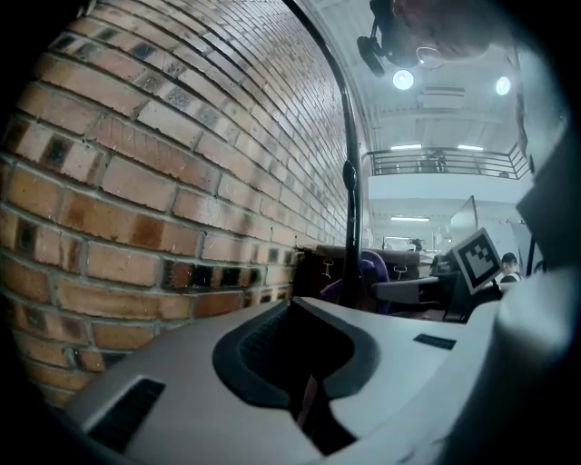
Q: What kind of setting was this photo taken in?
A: Indoors, in a large room with a balcony
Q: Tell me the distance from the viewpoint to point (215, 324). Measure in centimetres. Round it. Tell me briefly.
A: Depth: 7 cm.
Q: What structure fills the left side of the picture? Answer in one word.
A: Wall
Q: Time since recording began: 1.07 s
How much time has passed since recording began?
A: 1.07 s
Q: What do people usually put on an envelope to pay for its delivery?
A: A postage stamp
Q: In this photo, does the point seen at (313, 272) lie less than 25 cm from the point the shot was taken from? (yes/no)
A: No
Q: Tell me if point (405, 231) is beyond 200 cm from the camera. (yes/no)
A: Yes
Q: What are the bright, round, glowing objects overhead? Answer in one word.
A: Lights
